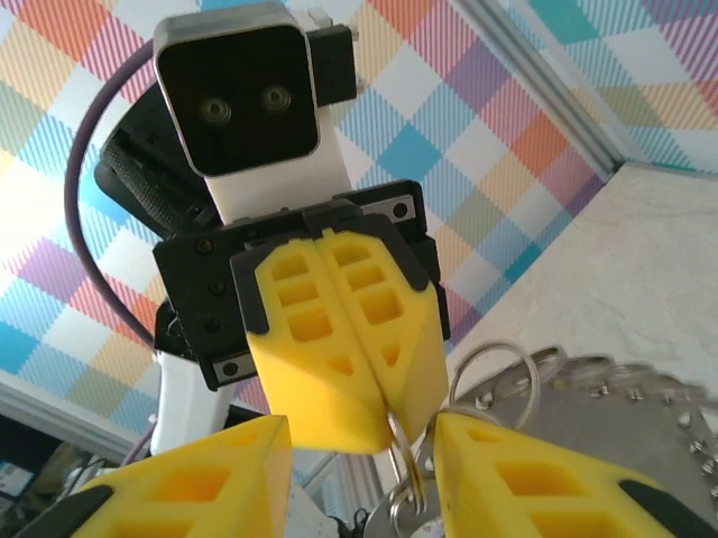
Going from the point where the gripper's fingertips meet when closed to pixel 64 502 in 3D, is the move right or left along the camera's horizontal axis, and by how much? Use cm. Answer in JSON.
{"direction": "left", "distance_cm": 4.2}

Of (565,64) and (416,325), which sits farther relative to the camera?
(565,64)

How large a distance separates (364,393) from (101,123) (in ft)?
2.41

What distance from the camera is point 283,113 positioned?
5.25 inches

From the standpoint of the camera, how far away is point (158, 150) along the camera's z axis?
0.670 feet

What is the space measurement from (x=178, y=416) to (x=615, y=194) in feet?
2.49

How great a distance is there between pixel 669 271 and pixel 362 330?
0.64 metres

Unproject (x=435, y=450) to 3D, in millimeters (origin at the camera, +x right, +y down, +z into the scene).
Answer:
(17, 37, 91)

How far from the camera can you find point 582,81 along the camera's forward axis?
69.3 centimetres

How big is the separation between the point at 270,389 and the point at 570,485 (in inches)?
2.71

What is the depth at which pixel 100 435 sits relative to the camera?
32.79 inches

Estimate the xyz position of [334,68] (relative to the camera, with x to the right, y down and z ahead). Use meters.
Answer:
(-0.006, -0.064, 0.139)

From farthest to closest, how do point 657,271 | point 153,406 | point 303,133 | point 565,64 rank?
point 153,406, point 565,64, point 657,271, point 303,133

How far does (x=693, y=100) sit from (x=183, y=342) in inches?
25.77

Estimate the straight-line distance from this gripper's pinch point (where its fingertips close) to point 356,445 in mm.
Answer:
9

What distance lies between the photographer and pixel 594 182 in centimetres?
85.3

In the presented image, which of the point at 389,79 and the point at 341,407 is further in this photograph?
the point at 389,79

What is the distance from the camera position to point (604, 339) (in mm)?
606

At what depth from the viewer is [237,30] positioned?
0.374 ft

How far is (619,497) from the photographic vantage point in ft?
0.19

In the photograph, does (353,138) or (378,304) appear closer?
(378,304)

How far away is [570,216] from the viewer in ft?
2.85

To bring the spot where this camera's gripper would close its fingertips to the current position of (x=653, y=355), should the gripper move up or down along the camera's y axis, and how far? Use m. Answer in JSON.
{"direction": "down", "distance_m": 0.071}

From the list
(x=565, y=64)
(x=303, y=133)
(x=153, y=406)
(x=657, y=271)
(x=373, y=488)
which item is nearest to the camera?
(x=303, y=133)

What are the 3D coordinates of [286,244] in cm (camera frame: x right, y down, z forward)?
(-2.0, -0.8, 13.4)

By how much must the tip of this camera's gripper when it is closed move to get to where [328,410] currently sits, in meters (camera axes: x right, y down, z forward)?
(-0.007, -0.003, 0.008)

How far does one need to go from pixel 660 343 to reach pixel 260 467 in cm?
61.9
